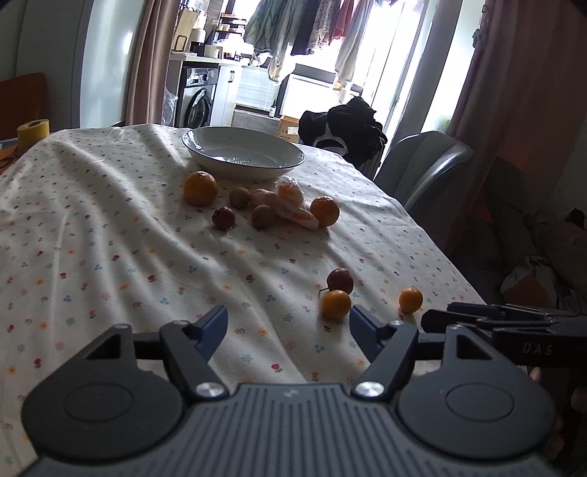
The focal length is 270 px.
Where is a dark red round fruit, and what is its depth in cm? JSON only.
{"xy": [339, 279], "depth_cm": 23.8}
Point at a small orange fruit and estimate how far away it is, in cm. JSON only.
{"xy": [200, 188], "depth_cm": 29.4}
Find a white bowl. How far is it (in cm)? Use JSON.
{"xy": [237, 153], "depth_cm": 46.0}
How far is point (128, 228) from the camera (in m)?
0.238
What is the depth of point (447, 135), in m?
0.922
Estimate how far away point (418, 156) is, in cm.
103.1
